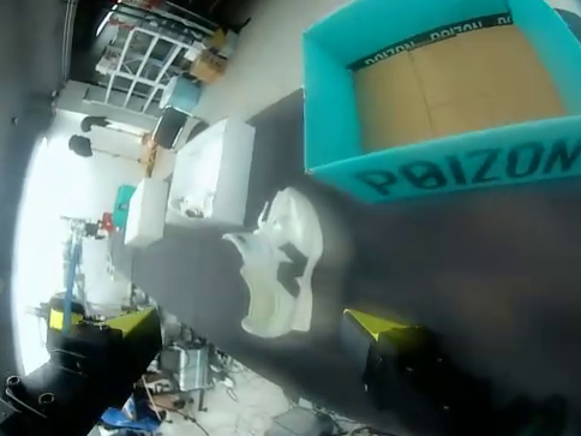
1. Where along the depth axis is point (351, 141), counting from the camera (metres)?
Approx. 0.41 m.
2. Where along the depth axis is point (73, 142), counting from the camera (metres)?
Approx. 3.06 m.
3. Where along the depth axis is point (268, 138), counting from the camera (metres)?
Approx. 0.65 m.
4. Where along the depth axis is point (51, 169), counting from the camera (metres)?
Approx. 2.80 m.
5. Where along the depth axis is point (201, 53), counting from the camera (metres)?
Approx. 2.66 m.
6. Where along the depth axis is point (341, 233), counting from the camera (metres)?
Approx. 0.45 m.
